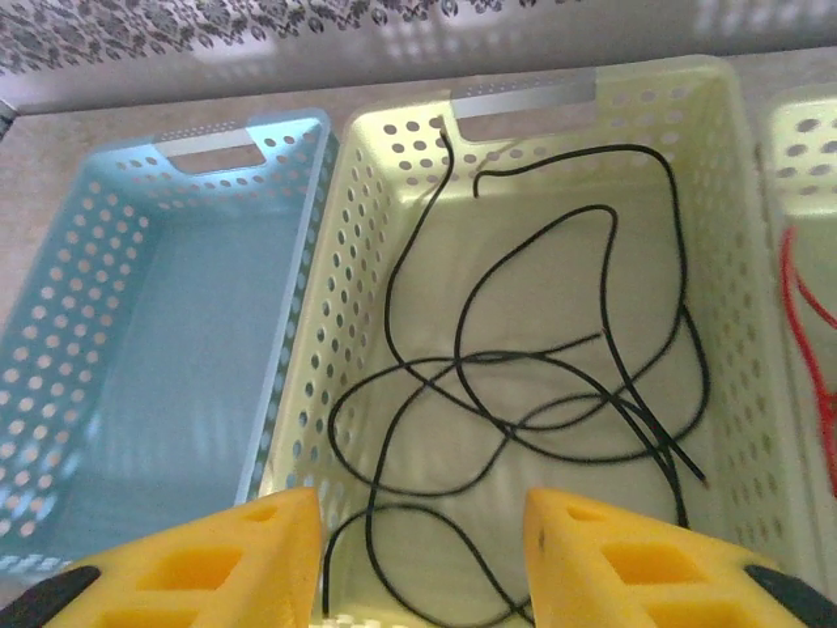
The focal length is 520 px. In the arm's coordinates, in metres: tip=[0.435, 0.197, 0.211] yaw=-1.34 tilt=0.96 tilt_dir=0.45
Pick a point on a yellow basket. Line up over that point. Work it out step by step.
Yellow basket: pixel (733, 196)
Spot straight below the gripper: (537, 558)
Gap right in the image: about 0.112 m
Gap up in the image: about 0.145 m
Image right, in the arm's axes = (cos(yaw), sin(yaw)) = (cos(-1.34), sin(-1.34)) = (0.229, -0.973)
Image up, in the arm's axes = (-sin(yaw), cos(yaw)) = (0.973, 0.229)
Move = gap right * image right + gap up * image up = 0.112 * (0.229, -0.973) + 0.145 * (0.973, 0.229) = (0.167, -0.076) m
Goal = tip + move = (0.435, 0.197) + (0.167, -0.076) = (0.602, 0.121) m
Distance to move = sqrt(0.167^2 + (-0.076)^2) = 0.183 m
Lined up before moving (within 0.02 m)? 0.183 >= 0.02, so no
